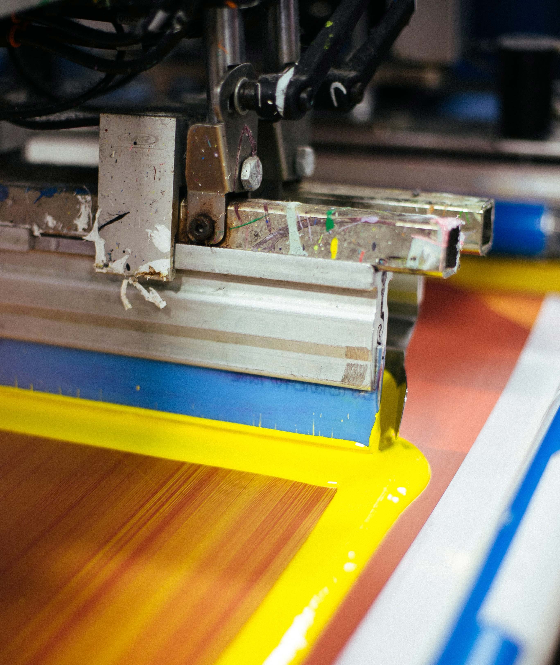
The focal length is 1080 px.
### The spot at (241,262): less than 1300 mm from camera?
yes

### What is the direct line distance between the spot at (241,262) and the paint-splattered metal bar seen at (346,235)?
Close to 56 mm.

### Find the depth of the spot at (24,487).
Somewhere near 522 mm.

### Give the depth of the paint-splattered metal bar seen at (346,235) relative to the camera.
About 514 mm.

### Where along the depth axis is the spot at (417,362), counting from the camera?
It's roughly 671 mm from the lens.

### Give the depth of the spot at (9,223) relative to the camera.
Roughly 573 mm.

